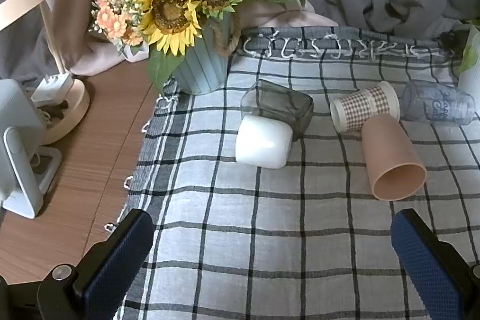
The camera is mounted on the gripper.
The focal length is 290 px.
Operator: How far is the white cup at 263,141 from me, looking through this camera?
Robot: About 0.363 m.
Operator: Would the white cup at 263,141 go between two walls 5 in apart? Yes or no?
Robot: yes
